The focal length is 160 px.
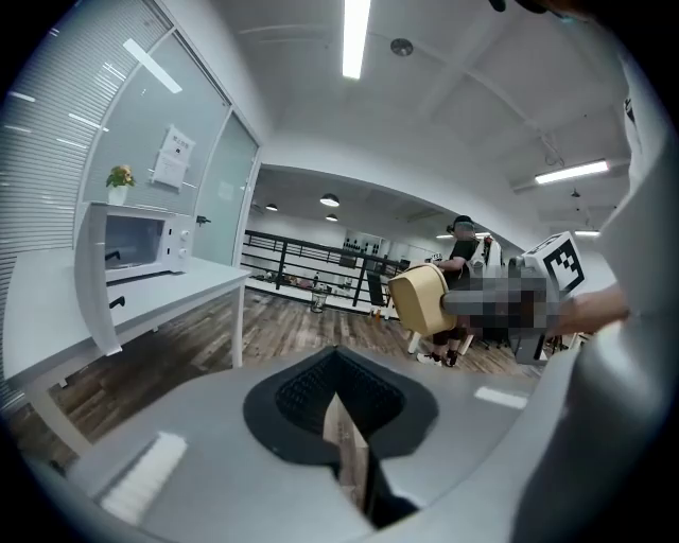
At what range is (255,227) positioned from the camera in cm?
439.8

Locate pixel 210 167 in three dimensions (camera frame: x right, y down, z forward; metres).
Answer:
(-1.334, -1.071, 1.292)

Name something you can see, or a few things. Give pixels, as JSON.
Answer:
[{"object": "microwave", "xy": [138, 244]}]

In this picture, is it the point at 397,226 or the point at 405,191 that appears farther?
the point at 397,226

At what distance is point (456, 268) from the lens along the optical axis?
1.27m

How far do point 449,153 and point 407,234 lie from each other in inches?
95.12

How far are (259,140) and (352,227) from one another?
10.115 feet

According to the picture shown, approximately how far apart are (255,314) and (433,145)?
4.08 meters

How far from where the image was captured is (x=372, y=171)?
92.59 inches

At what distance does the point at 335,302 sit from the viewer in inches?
104.25

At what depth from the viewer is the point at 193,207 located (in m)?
1.24

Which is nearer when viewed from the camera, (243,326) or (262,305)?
(243,326)

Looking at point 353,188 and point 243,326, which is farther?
point 353,188

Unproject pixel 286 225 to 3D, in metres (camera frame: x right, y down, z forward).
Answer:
(-1.390, -1.196, 4.446)

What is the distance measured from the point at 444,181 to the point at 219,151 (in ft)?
11.43

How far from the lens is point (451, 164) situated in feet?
7.80

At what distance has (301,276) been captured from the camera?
2943 millimetres

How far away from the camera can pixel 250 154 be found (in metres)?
1.93
